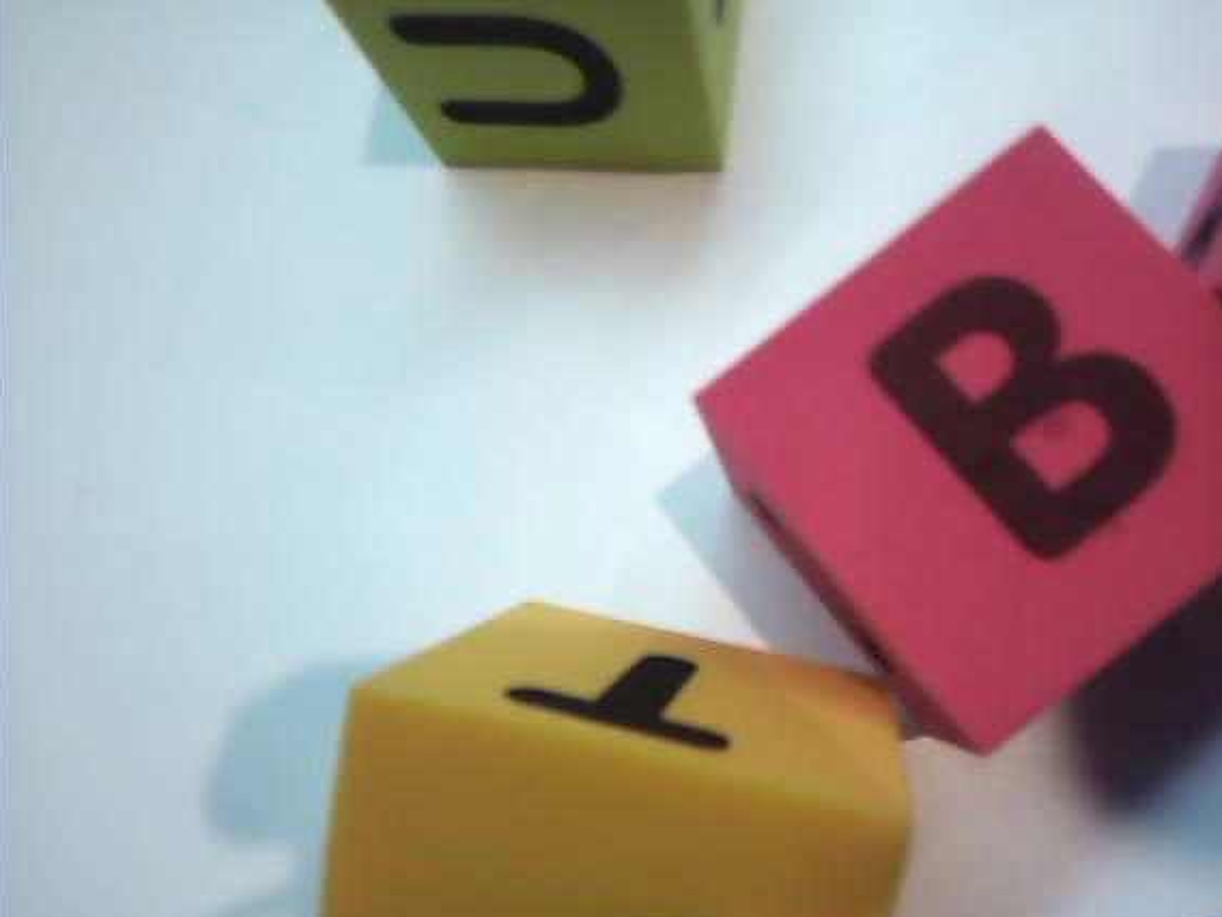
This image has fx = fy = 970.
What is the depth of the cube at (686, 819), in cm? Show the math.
True span ≈ 4.7 cm
Edge pixels: (330, 819), (908, 819)
Apparent span = 908 - 330 = 578 px
Distance from the camera = focal length · true span / apparent span = 970 · 4.7 / 578 = 7.9 cm
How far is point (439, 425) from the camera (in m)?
0.166
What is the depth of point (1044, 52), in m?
0.165
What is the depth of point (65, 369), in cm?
17.7
